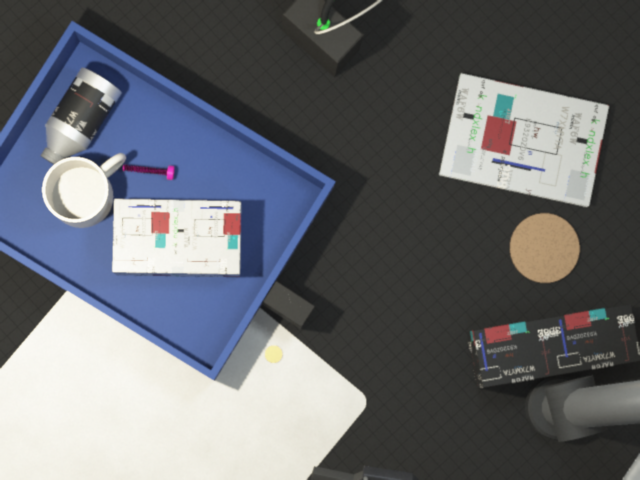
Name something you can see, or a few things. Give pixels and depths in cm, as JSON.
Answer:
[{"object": "box", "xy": [177, 238], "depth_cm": 222.4}]

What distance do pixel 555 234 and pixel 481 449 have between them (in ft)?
0.993

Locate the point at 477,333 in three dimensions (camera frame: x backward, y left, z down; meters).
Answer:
(-2.227, -0.203, 0.120)

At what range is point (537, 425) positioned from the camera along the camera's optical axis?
2.255 meters

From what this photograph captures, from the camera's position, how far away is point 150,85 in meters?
2.308

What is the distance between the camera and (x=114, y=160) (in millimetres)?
2226

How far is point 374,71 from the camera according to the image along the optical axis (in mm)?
2324

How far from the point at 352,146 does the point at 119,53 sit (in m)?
0.333

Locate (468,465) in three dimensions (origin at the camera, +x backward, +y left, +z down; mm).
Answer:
(-2282, -196, 298)

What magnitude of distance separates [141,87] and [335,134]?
0.266 m

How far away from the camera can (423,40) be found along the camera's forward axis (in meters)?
2.329

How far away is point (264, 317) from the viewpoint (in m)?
2.289

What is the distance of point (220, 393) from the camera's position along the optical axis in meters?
2.279

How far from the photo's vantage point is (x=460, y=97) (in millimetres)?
2313

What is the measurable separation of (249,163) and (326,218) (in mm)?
126
